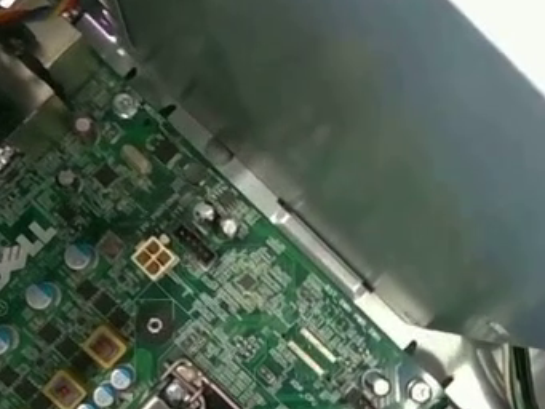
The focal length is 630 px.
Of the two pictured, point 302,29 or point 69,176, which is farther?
point 69,176

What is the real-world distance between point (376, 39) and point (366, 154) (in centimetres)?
3.8

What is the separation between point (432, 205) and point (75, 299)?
0.413 ft

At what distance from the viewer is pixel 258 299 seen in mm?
203

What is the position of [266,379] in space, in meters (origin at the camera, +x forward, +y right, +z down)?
(0.200, -0.002, 0.057)

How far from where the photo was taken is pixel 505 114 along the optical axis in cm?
7.6

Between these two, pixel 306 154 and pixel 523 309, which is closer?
pixel 523 309

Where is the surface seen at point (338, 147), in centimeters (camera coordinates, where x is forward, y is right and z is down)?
(13.1, 1.3, -1.1)

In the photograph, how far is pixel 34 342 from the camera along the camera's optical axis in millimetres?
194

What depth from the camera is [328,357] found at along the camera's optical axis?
203 mm

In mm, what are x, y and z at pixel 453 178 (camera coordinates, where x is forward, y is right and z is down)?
(101, 28, -4)

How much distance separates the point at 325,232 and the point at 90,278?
76 mm

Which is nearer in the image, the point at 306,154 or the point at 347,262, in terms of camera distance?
the point at 306,154

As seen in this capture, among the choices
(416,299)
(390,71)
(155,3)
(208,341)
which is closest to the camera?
(390,71)

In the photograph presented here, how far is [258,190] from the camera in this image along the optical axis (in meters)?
0.216

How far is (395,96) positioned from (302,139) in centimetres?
5.2

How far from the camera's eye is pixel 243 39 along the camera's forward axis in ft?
0.409

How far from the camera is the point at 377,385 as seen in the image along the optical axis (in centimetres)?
20.2

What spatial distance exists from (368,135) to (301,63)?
0.056 feet

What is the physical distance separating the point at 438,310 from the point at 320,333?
0.048m

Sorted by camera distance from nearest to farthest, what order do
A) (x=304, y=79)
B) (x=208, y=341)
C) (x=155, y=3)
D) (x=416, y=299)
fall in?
(x=304, y=79), (x=155, y=3), (x=416, y=299), (x=208, y=341)

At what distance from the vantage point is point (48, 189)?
201 mm

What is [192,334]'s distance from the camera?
19.9 cm
